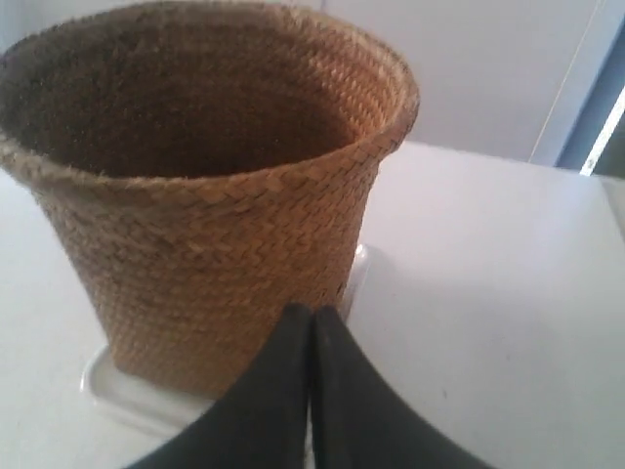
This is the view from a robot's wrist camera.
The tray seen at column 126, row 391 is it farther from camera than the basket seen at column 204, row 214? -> yep
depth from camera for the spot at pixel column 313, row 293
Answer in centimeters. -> about 30.7 cm
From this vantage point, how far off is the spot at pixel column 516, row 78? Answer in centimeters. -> about 91.4 cm
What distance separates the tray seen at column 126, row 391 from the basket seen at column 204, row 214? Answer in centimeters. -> about 24.5 cm
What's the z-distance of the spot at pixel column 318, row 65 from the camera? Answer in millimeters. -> about 406 mm
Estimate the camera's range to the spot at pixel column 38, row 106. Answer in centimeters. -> about 32.3 cm
